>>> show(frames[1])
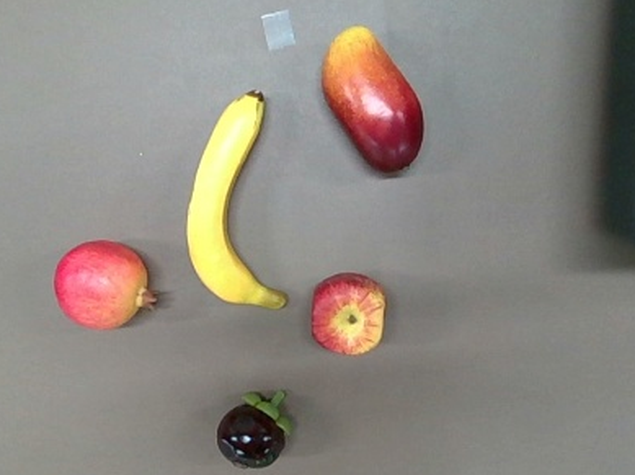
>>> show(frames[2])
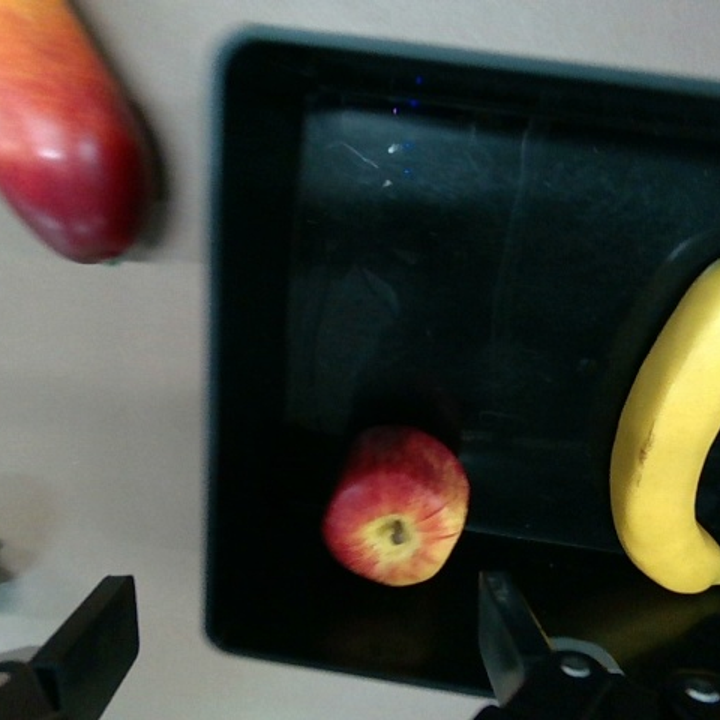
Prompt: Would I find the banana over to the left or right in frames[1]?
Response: left

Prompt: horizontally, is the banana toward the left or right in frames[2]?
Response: right

